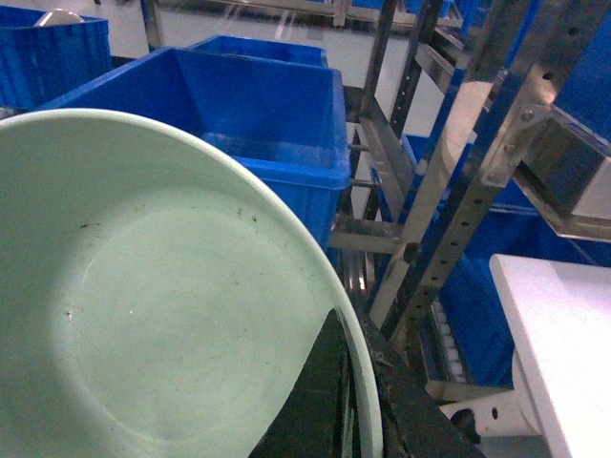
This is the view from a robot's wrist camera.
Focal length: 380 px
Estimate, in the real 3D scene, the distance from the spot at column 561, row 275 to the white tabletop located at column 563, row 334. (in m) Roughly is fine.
~0.10 m.

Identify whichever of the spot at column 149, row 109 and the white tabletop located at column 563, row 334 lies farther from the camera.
The spot at column 149, row 109.

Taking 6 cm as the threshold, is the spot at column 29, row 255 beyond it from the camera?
Yes.

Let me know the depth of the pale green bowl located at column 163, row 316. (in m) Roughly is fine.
~0.12 m.

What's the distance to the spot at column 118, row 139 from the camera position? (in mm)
~78 mm.

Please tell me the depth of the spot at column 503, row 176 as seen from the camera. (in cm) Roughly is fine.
~56 cm.

